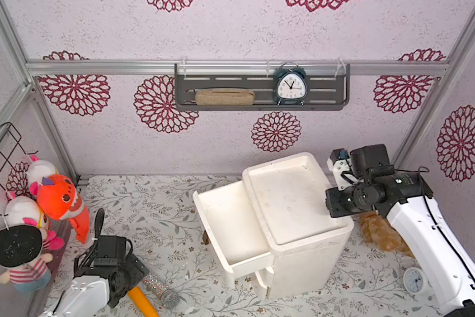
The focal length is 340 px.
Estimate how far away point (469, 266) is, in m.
0.469
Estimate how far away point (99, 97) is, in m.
1.035
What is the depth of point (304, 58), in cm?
94.5
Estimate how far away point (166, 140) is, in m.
1.166
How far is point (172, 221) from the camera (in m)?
1.115
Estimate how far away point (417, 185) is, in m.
0.556
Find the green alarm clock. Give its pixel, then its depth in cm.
(291, 85), 91.5 cm
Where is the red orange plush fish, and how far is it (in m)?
(58, 199), 0.911 m
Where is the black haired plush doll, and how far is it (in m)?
(17, 247), 0.777 m
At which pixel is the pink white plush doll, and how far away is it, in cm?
(25, 211), 87.4 cm
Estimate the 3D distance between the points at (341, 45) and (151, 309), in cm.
88.5
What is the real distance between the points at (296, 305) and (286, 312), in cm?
3.7
